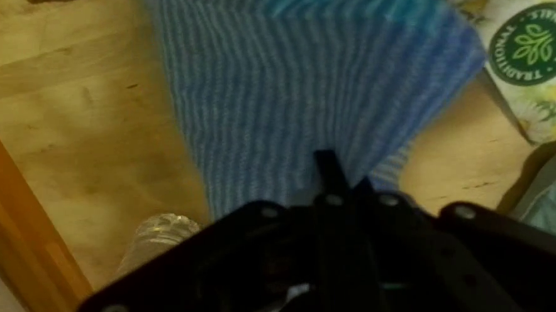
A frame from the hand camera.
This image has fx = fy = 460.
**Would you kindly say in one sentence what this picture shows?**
It shows a black gripper at a blue striped cloth on a light wooden surface, with a few other items partly visible around it.

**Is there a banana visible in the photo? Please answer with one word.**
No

**Of the spot at pixel (273, 209) and the spot at pixel (379, 61), which lies nearer to the camera?**
the spot at pixel (273, 209)

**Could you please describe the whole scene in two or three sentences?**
A black gripper reaches in from the bottom of the view over a light wooden surface, in front of a blue striped cloth with a teal area at the top. On the right is part of a pale package with a round dark green label, with a greyish-blue item below it. A clear, shiny object sits at the lower left, near an orange-brown strip along the edge.

